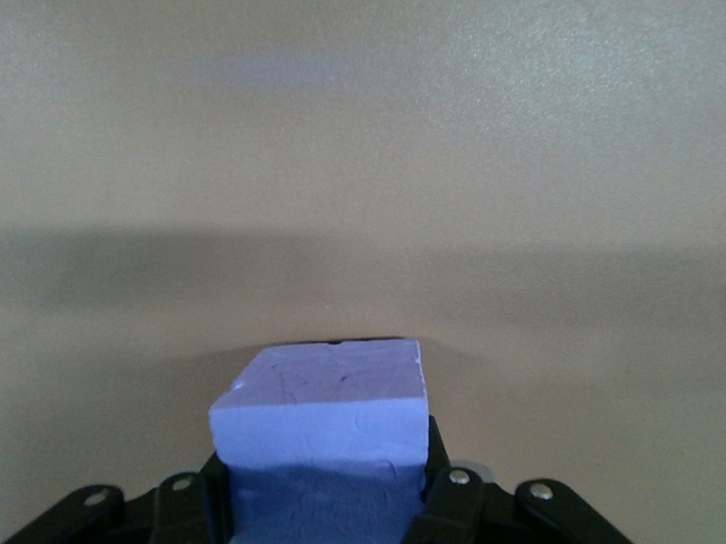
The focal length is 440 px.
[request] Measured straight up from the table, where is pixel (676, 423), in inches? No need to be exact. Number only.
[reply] 0
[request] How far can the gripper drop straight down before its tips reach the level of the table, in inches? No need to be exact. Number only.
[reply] 1
